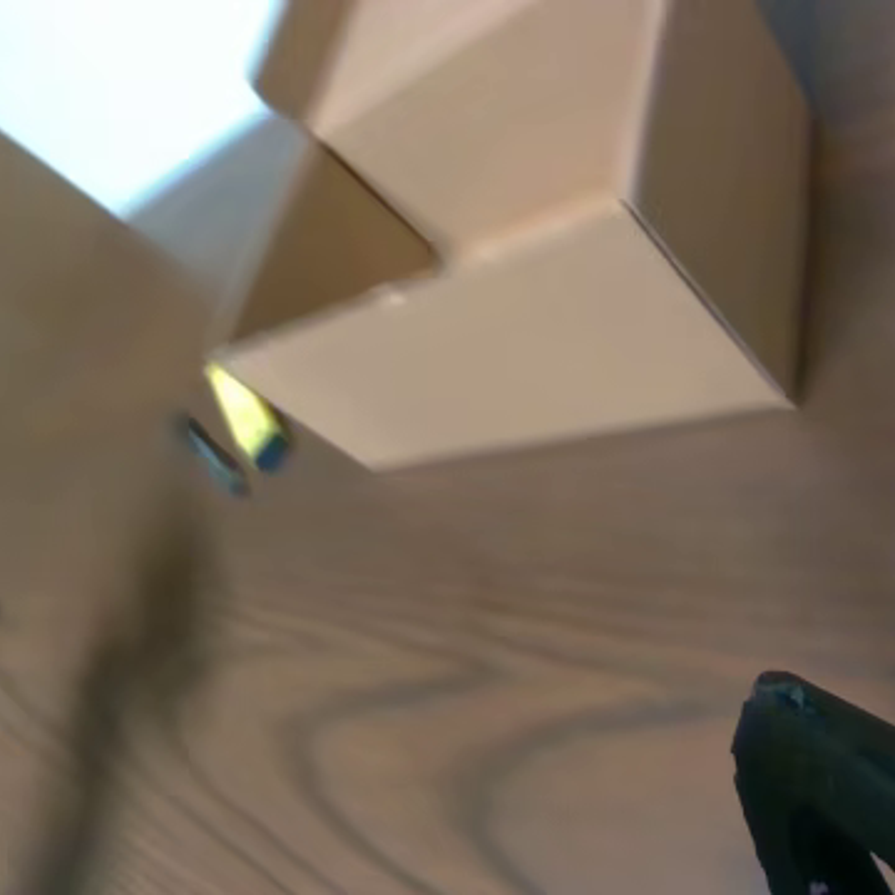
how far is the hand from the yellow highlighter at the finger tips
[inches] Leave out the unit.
14.7
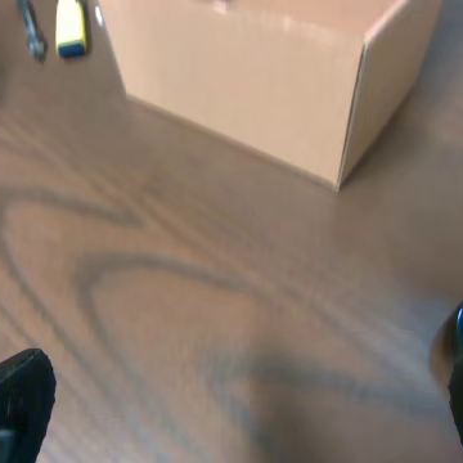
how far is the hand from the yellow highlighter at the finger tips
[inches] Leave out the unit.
15.6
